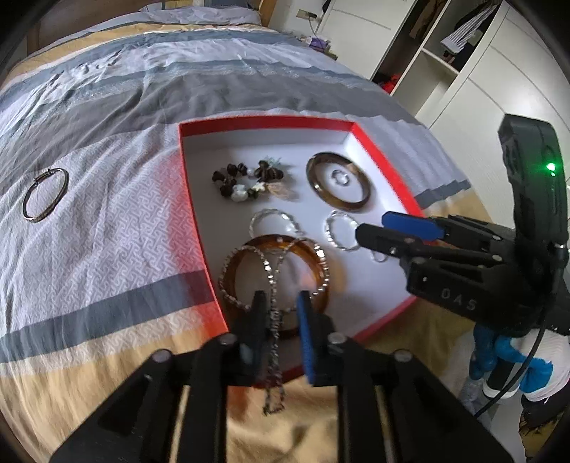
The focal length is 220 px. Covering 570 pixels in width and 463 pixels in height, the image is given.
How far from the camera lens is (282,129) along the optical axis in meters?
0.209

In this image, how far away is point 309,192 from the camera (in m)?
0.207

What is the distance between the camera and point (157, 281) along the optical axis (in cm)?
12.8

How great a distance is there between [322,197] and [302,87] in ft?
0.921

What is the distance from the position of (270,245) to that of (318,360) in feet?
0.325

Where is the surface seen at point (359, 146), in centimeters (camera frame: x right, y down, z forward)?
(9.6, -11.5, 24.0)

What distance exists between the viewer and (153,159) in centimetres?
17.5

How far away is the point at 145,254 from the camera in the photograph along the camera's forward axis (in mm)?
134

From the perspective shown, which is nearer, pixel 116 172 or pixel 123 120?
pixel 116 172

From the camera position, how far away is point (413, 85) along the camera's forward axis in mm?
1043

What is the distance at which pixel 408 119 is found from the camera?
16.99 inches

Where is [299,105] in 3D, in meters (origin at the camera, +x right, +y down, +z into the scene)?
(0.027, -0.203, 0.286)

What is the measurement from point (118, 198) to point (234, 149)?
120 millimetres

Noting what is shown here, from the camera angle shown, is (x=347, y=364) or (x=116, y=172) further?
(x=116, y=172)

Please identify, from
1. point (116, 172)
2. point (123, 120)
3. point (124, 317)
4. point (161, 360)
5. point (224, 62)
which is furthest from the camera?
point (224, 62)

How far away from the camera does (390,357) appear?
2.62 inches

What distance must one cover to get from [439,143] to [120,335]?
70.4 cm
